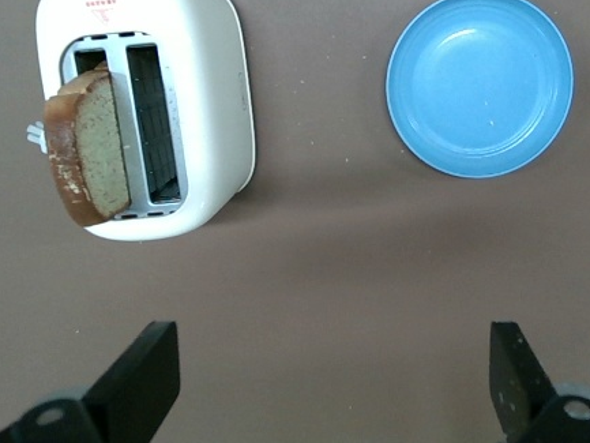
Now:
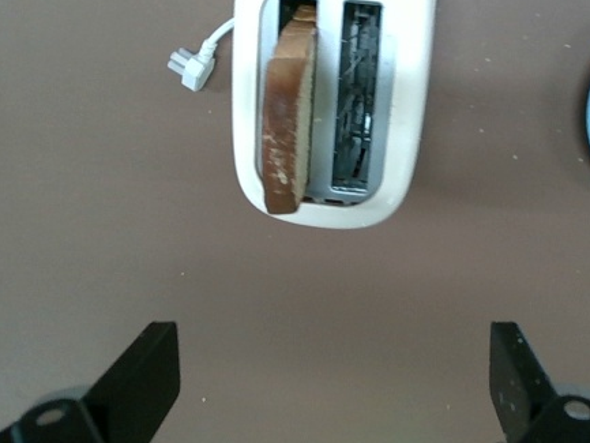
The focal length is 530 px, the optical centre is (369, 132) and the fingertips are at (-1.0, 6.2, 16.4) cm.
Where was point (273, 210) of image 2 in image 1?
[81, 221]
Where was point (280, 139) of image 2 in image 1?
[63, 156]
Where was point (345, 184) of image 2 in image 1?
[166, 199]
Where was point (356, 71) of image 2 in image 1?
[157, 103]
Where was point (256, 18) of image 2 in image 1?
[58, 73]
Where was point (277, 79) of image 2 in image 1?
[53, 110]
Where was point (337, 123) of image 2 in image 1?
[146, 147]
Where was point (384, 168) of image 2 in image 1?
[187, 175]
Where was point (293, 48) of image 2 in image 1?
[75, 87]
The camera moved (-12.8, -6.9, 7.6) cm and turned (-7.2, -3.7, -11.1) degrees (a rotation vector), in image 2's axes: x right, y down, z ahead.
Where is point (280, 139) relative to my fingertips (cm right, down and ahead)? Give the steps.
Same point in image 1: (63, 156)
Lens distortion: small
With the camera's turn undone = (63, 156) rotated by (7.2, 3.7, 11.1) degrees = (112, 35)
Disparity in x = 112 - 280 = -168 px
Pixels from centre = 112 - 369 = -257 px
Depth = (focal length · move right - pixels from centre · move ahead) / disparity = (530 · (-12.8) - (-257) · 7.6) / (-168) = (-6784 - (-1953.2)) / (-168) = -4830.8 / (-168) = 28.8 cm
Right of the camera = (x - centre x) · depth / focal length = (280 - 369) · 28.8 / 530 = -4.8 cm
Down from the camera = (y - centre y) · depth / focal length = (139 - 132) · 28.8 / 530 = 0.4 cm
From the fingertips = (right, down, depth) - fingertips = (-4.8, 0.4, 28.8) - (-1.0, 6.2, 16.4) = (-3.8, -5.8, 12.4) cm
Would the fingertips close on that exact spot? no
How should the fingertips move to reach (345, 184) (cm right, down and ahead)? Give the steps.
Same point in image 1: (166, 199)
Lens distortion: small
With the camera's turn undone = (166, 199) rotated by (7.2, 3.7, 11.1) degrees = (202, 96)
Disparity in x = 202 - 345 = -143 px
Pixels from centre = 202 - 369 = -167 px
Depth = (focal length · move right - pixels from centre · move ahead) / disparity = (530 · (-12.8) - (-167) · 7.6) / (-143) = (-6784 - (-1269.2)) / (-143) = -5514.8 / (-143) = 38.6 cm
Right of the camera = (x - centre x) · depth / focal length = (345 - 369) · 38.6 / 530 = -1.7 cm
Down from the camera = (y - centre y) · depth / focal length = (184 - 132) · 38.6 / 530 = 3.8 cm
From the fingertips = (right, down, depth) - fingertips = (-1.7, 3.8, 38.6) - (-1.0, 6.2, 16.4) = (-0.7, -2.4, 22.2) cm
Would the fingertips close on that exact spot? no
